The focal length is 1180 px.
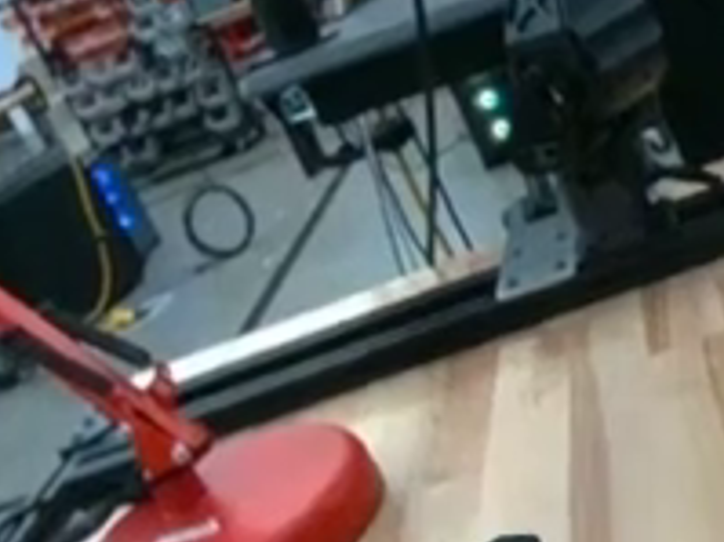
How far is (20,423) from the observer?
4145mm

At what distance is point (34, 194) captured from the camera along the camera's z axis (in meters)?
4.583

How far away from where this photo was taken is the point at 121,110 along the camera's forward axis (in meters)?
5.518

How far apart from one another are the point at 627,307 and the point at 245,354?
29.2 centimetres

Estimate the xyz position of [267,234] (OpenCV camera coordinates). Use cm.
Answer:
(-32.7, -12.9, 468.2)

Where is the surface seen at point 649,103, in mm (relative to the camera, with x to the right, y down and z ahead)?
(166, -98, 678)

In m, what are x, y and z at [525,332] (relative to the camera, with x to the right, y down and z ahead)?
(0.096, 0.036, 0.694)

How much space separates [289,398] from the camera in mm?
748

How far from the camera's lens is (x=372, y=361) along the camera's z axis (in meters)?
0.733

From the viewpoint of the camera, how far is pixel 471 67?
104.4 centimetres

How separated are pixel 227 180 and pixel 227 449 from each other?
494.2 centimetres

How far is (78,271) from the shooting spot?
15.165ft

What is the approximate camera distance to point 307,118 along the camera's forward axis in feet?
3.775

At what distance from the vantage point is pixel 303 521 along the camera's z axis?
55.2cm
